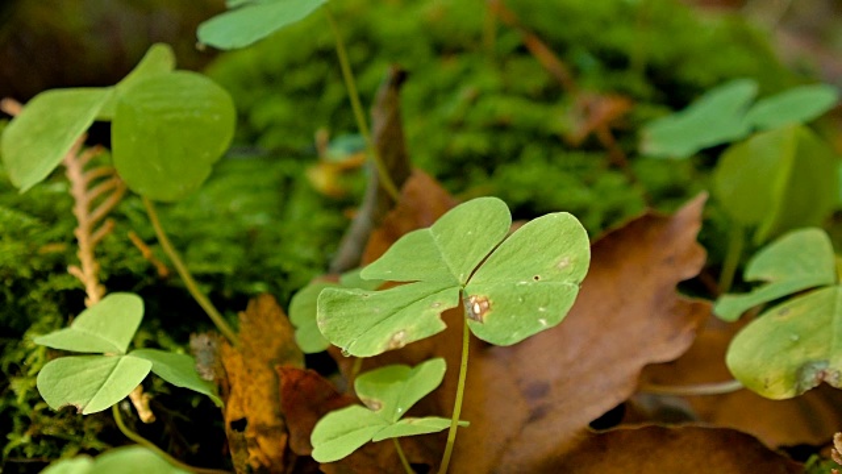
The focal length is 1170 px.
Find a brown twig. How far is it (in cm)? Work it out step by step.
Position in the image: (91, 212)
Opposite edges: (83, 136), (92, 304)
Size in the image = sqrt((92 - 83)**2 + (304 - 136)**2) = 168 px
Real size ~ 2.7 cm
Distance = focal length * real size / size in the image = 1170 * 2.7 / 168 = 18.8 cm
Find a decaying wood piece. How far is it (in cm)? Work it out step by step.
Position in the image: (394, 166)
Opposite edges: (349, 269), (404, 71)
Size in the image = sqrt((404 - 349)**2 + (269 - 71)**2) = 205 px
Real size ~ 3.6 cm
Distance = focal length * real size / size in the image = 1170 * 3.6 / 205 = 20.5 cm
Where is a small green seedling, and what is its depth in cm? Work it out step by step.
Position in the image: (466, 277)
Opposite edges: (319, 321), (587, 248)
Size in the image = sqrt((587 - 319)**2 + (321 - 248)**2) = 278 px
Real size ~ 3.4 cm
Distance = focal length * real size / size in the image = 1170 * 3.4 / 278 = 14.3 cm
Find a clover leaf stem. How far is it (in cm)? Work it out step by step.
Position in the image: (359, 109)
Opposite edges: (325, 7), (395, 202)
Size in the image = sqrt((395 - 325)**2 + (202 - 7)**2) = 207 px
Real size ~ 3.6 cm
Distance = focal length * real size / size in the image = 1170 * 3.6 / 207 = 20.3 cm
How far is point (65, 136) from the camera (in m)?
0.175
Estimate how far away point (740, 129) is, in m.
0.233
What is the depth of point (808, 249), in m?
0.176
